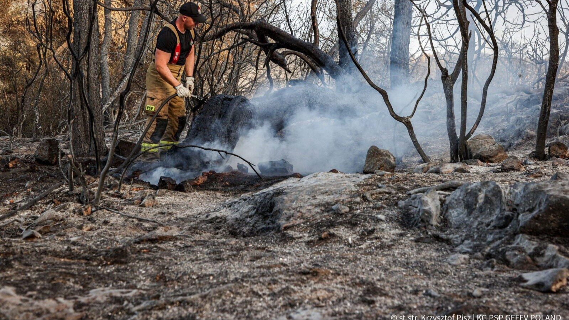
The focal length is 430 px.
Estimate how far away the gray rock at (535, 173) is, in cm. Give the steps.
Edge pixels: (526, 175), (543, 172)
Actual span: about 13.1 cm
Apparent span = sqrt((543 - 526)^2 + (175 - 172)^2) = 17 px
Distance = focal length * actual span / apparent span = 430 * 13.1 / 17 = 331.4 cm
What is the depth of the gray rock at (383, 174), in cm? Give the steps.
Edge pixels: (374, 172), (393, 175)
Actual span: about 15.3 cm
Apparent span = sqrt((393 - 374)^2 + (175 - 172)^2) = 19 px
Distance = focal length * actual span / apparent span = 430 * 15.3 / 19 = 346.3 cm
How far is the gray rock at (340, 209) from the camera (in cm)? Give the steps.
Edge pixels: (331, 207), (349, 210)
Actual span: about 11.5 cm
Apparent span = sqrt((349 - 331)^2 + (210 - 207)^2) = 18 px
Distance = focal length * actual span / apparent span = 430 * 11.5 / 18 = 274.7 cm
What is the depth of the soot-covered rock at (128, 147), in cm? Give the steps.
Edge pixels: (115, 148), (141, 148)
Actual span: about 33.8 cm
Apparent span = 141 - 115 = 26 px
Distance = focal length * actual span / apparent span = 430 * 33.8 / 26 = 559.0 cm
